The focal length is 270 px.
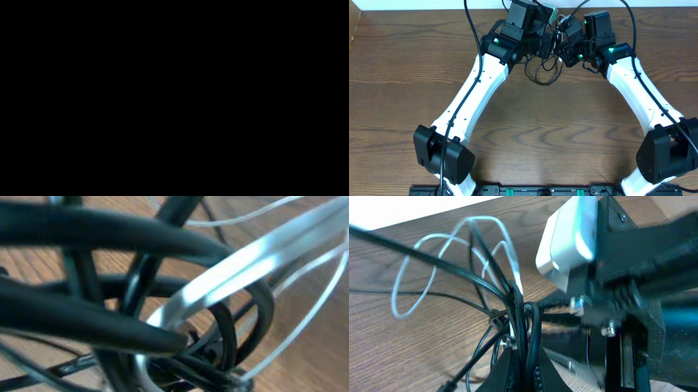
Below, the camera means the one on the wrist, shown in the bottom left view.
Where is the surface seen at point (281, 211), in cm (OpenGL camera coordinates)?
(12.9, 9.8, -32.6)

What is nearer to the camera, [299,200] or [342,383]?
[342,383]

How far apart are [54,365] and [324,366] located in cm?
28.8

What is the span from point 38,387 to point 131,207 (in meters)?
0.251

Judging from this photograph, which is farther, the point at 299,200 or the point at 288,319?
the point at 299,200

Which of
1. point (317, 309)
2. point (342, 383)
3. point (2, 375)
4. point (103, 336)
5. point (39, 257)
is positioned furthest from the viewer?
point (39, 257)

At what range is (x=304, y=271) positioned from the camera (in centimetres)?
29.4

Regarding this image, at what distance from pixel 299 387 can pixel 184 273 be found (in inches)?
6.79

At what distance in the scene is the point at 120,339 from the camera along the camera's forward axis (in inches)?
2.38

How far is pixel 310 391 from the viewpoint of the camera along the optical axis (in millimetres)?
248

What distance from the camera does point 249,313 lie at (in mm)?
283

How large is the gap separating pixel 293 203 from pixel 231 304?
0.493 ft

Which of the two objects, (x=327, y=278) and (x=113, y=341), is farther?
(x=327, y=278)

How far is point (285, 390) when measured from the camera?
0.827ft

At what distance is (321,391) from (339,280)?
0.120 meters

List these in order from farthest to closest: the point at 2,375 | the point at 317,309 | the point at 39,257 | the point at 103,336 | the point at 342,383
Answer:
the point at 39,257
the point at 2,375
the point at 317,309
the point at 342,383
the point at 103,336

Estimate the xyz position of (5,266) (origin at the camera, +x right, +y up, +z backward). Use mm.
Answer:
(-229, 37, -368)

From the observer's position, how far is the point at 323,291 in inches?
11.09

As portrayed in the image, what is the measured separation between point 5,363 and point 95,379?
0.382 feet

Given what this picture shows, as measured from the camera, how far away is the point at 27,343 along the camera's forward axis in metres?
0.319

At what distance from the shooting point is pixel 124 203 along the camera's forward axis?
14.67 inches

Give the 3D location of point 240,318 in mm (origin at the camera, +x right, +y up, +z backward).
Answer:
(70, -27, -284)

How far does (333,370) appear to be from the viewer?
0.825ft
